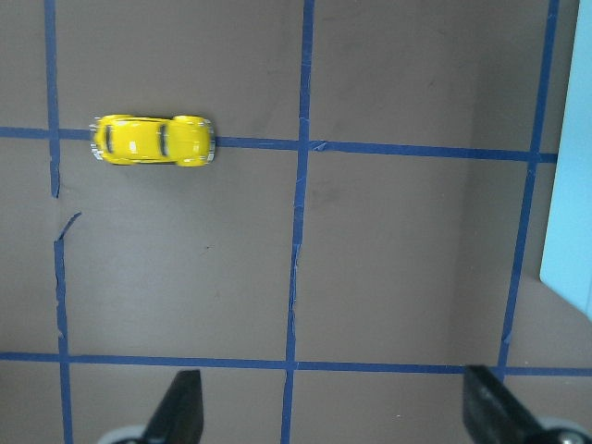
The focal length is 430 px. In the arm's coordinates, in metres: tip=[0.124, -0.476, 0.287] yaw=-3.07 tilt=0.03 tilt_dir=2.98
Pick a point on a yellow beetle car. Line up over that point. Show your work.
Yellow beetle car: pixel (126, 139)
Going straight down, the gripper lands at: (300, 244)
Gap right in the image ≈ -0.162 m
Gap up in the image ≈ 0.109 m
Image right, in the arm's axes = (cos(yaw), sin(yaw)) = (cos(-3.07), sin(-3.07)) = (-0.997, -0.072)
Image up, in the arm's axes = (-sin(yaw), cos(yaw)) = (0.072, -0.997)
Move = gap right × image right + gap up × image up = -0.162 × (-0.997, -0.072) + 0.109 × (0.072, -0.997) = (0.169, -0.097) m
Goal = tip + move = (0.124, -0.476) + (0.169, -0.097) = (0.293, -0.573) m
Length of the move = √(0.169² + (-0.097)²) = 0.195 m
Already lined up (within 0.02 m)? 0.195 ≥ 0.02, so no
